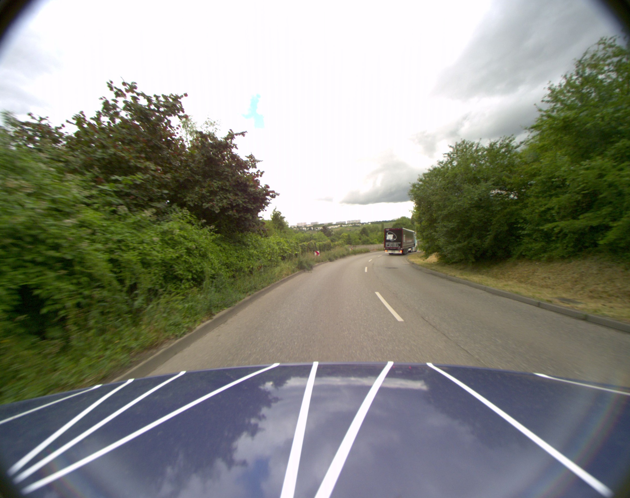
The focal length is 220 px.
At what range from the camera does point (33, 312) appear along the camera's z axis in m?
2.82

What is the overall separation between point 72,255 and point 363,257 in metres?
27.9

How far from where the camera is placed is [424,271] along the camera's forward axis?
13646 mm

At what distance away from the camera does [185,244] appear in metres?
5.09

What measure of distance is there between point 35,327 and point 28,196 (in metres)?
1.68

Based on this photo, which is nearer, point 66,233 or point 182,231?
point 66,233

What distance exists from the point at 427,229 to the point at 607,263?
27.1ft

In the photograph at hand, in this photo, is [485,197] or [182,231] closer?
[182,231]

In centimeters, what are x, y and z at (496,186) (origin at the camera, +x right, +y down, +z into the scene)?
(833, -299, 1022)

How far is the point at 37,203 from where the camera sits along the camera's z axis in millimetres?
3060

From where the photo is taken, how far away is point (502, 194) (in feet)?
39.4

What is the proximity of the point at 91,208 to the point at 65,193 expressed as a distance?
73 centimetres

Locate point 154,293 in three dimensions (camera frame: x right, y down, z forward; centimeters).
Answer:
(-327, 85, 448)

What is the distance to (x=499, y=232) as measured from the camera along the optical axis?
924 centimetres

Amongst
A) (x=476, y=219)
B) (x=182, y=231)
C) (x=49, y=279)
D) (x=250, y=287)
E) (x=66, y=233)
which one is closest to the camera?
(x=49, y=279)

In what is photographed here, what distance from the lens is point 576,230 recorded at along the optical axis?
6.29 meters

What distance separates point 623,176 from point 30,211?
11.7 meters

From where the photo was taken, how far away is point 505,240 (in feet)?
34.8

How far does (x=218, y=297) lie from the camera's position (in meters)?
6.05

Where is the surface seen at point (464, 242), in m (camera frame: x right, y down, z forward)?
(7.09, -0.42, 10.58)

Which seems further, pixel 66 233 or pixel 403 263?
pixel 403 263

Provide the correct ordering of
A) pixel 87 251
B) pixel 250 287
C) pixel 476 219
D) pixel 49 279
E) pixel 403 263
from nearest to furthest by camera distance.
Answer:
pixel 49 279 < pixel 87 251 < pixel 250 287 < pixel 476 219 < pixel 403 263

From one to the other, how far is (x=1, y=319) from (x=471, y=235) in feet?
44.1
